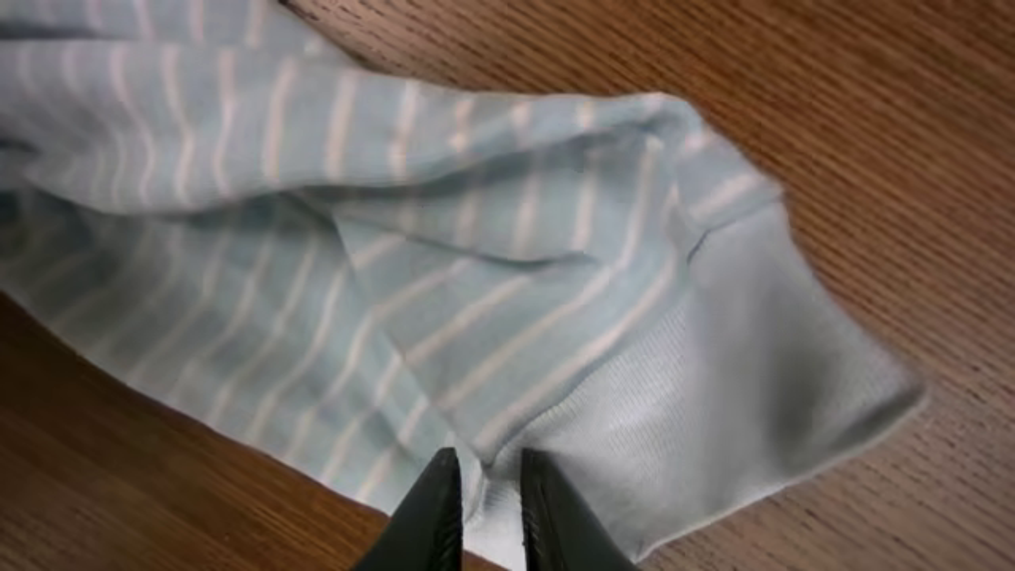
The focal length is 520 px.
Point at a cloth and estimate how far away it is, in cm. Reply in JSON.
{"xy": [392, 267], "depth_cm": 11.0}
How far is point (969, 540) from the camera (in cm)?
11.3
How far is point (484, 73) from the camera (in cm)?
10.7
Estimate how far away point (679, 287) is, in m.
0.10
